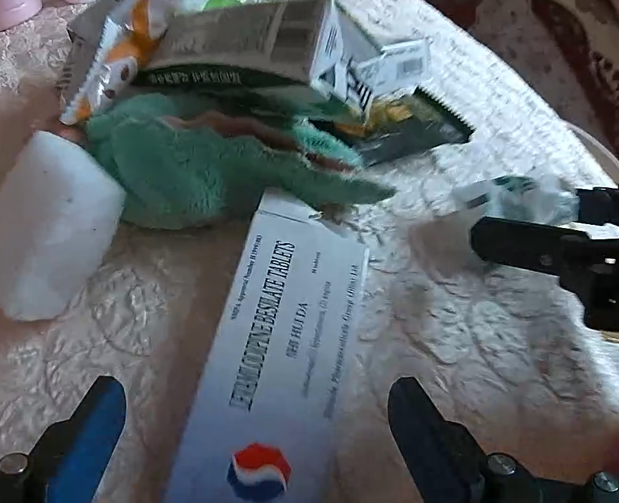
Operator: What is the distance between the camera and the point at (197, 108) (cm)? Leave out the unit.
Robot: 13.8
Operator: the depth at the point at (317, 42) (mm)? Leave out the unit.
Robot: 116
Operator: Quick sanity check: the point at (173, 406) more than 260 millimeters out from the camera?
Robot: nope
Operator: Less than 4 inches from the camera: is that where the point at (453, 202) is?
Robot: nope
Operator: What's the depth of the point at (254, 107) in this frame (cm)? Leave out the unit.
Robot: 14.8
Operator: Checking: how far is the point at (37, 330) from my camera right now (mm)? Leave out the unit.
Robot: 127
